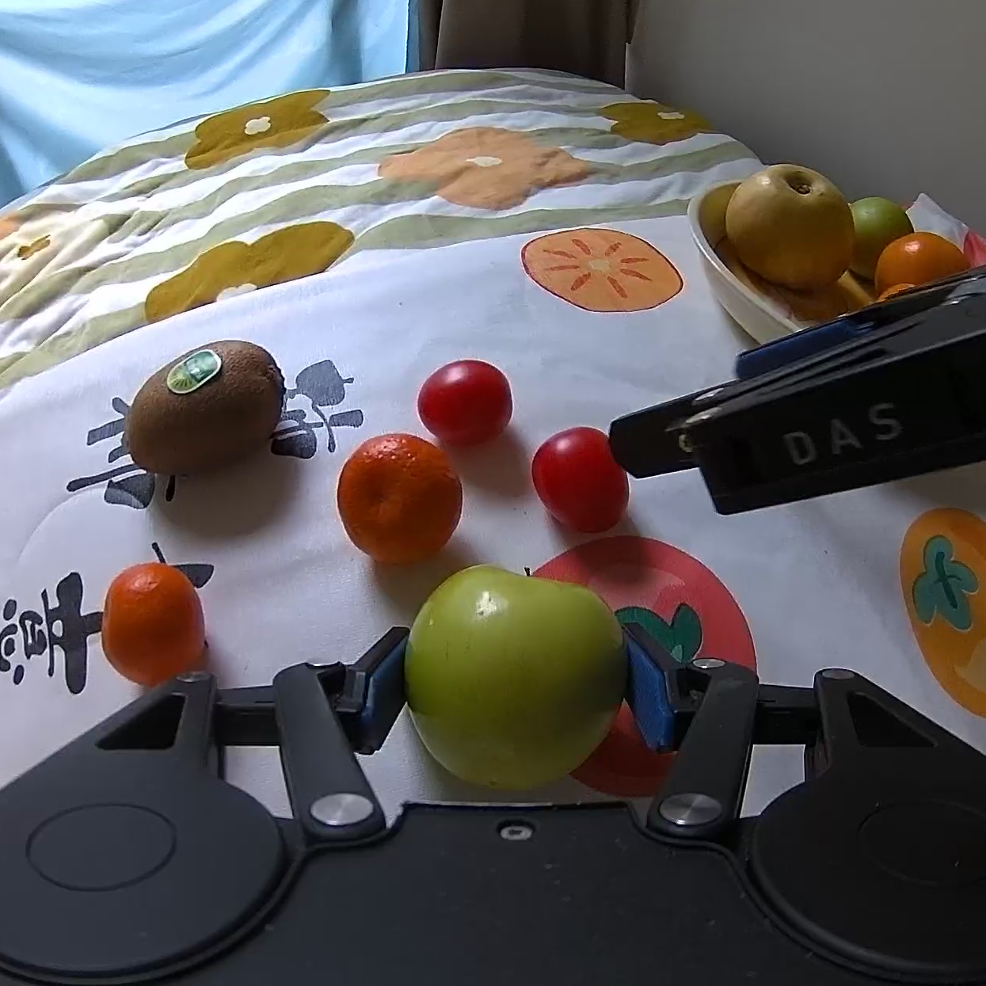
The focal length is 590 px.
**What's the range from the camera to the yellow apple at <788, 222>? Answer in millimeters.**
252 mm.

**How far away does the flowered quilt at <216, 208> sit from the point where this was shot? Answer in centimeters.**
68.1 cm.

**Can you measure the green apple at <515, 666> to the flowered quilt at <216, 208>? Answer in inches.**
33.1 in.

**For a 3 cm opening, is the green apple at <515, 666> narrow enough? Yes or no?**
No.

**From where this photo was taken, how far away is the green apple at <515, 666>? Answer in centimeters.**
11.5 cm.

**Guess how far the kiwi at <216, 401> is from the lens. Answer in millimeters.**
186 mm.

